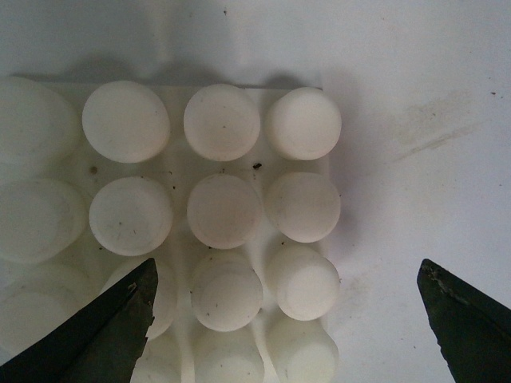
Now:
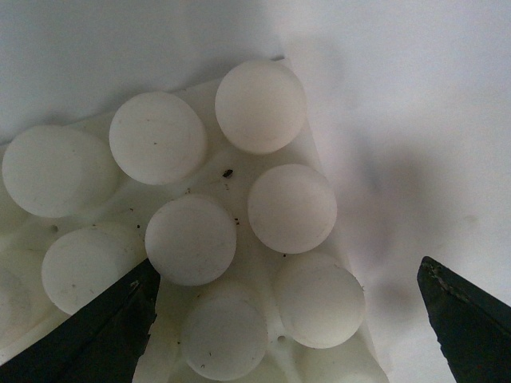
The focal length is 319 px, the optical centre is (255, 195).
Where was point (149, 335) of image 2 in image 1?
on the gripper
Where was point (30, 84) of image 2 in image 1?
out of view
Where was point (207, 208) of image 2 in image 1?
moved
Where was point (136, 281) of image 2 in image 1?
on the gripper
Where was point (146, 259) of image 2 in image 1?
on the gripper
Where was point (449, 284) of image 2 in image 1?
on the gripper
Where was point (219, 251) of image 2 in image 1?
moved
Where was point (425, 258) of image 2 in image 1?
on the gripper
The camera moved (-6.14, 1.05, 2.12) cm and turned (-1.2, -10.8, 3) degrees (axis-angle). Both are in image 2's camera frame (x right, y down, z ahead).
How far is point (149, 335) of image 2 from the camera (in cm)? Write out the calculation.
Same point in image 1: it moves with the camera, so can't triangulate
Estimated depth ≈ 9.6 cm
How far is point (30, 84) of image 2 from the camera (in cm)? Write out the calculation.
Same point in image 1: out of view, so can't triangulate
Estimated depth ≈ 11.0 cm
